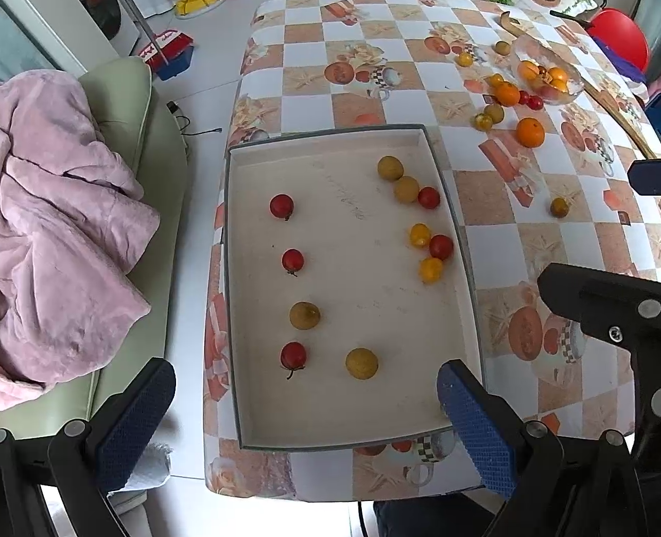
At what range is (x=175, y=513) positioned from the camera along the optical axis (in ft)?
2.292

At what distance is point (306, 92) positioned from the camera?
14.59 inches

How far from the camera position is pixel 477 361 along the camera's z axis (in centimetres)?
24.4

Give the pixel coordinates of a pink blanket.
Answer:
[4,227]

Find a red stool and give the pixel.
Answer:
[622,31]

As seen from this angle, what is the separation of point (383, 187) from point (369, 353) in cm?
16.6

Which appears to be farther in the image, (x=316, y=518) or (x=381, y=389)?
(x=316, y=518)

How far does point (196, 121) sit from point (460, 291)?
1220mm

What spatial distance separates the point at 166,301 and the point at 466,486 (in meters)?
0.774

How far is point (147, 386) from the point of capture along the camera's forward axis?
0.083 meters

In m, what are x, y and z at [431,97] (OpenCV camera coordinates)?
(0.136, -0.221, 0.357)

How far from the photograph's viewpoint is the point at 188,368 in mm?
827

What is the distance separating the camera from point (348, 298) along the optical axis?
0.942 feet

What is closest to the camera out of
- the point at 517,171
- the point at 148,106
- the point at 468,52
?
the point at 517,171

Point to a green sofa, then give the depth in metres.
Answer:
(122, 134), 0.549 metres

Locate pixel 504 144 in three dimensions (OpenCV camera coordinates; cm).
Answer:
(21.8, -15.2, 33.1)

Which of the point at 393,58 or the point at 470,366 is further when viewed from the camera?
the point at 393,58

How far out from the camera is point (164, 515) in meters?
0.695

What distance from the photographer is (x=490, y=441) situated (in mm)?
70

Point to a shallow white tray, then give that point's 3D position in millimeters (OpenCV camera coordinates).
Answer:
(246, 428), at (-70, 138, 243)

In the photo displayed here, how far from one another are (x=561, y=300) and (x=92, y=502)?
5.38 inches
